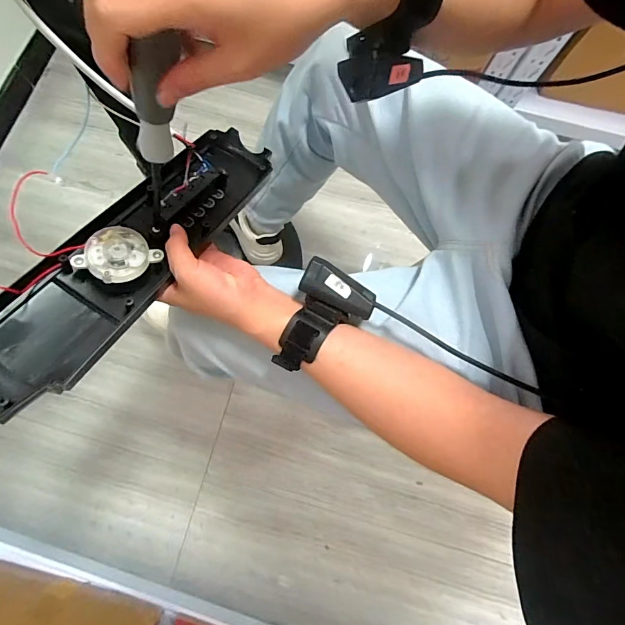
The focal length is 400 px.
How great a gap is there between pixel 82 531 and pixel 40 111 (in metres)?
1.10

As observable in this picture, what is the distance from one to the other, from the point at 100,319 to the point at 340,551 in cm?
78.3

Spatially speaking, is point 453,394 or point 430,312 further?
point 430,312

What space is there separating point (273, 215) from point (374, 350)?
53.3 centimetres

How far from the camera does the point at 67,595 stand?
2.286 feet

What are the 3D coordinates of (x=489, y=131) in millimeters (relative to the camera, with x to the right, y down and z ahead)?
(212, -218, 466)

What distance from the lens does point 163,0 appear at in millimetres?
185

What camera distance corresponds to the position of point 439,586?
90.6 centimetres

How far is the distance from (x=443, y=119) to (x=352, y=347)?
12.31 inches

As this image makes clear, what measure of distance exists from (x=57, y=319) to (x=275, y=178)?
0.47m

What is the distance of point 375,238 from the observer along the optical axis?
3.422 feet

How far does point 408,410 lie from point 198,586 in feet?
2.51

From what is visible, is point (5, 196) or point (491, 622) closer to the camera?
point (491, 622)

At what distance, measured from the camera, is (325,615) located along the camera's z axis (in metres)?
0.88

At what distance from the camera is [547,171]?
428 mm

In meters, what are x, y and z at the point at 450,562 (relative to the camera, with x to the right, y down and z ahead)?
(0.296, 0.531, 0.916)

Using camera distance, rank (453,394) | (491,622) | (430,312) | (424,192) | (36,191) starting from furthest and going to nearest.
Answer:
(36,191), (491,622), (424,192), (430,312), (453,394)

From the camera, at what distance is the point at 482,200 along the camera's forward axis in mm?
429

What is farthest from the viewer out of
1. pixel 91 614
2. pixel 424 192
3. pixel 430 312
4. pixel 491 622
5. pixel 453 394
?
pixel 491 622

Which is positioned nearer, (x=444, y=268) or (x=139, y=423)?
(x=444, y=268)

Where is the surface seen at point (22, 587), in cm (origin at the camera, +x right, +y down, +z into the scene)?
(-47.0, 44.1, 68.0)

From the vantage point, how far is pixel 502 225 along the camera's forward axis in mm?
408

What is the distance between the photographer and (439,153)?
0.46 metres
